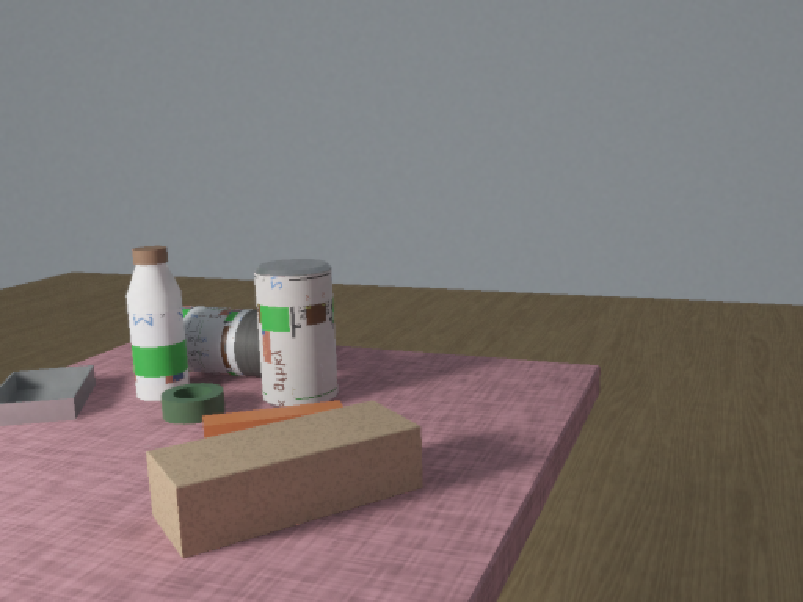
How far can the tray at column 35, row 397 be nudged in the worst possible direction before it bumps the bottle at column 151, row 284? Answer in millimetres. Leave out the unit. 44
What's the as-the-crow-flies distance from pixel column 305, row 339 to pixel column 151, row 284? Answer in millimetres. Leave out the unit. 151
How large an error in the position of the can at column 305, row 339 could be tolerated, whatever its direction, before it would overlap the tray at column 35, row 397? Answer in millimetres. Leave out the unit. 158
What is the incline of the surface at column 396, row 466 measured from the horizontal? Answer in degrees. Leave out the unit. 90
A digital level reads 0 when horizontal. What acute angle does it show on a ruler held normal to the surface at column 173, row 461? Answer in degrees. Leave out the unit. 90
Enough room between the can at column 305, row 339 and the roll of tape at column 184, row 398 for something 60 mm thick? Nope.
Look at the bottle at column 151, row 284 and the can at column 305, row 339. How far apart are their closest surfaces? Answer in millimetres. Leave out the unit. 78
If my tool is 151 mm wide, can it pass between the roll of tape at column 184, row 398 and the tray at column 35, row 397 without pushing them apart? Nope.
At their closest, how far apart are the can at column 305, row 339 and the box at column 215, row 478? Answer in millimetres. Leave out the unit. 121
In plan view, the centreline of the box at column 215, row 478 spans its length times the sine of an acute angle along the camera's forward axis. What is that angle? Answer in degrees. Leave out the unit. 31
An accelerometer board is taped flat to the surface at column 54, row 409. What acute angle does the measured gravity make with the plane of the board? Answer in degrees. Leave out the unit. 0
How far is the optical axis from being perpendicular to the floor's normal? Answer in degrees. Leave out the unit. 12
